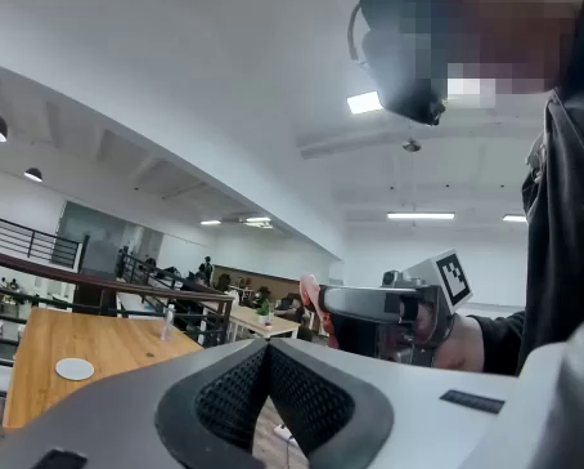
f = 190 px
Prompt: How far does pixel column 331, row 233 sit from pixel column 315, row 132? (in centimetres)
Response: 179.4

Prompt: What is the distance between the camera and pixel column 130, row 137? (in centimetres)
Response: 105.2

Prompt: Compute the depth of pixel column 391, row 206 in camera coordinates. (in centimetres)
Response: 335.3

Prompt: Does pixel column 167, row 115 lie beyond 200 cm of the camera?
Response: no

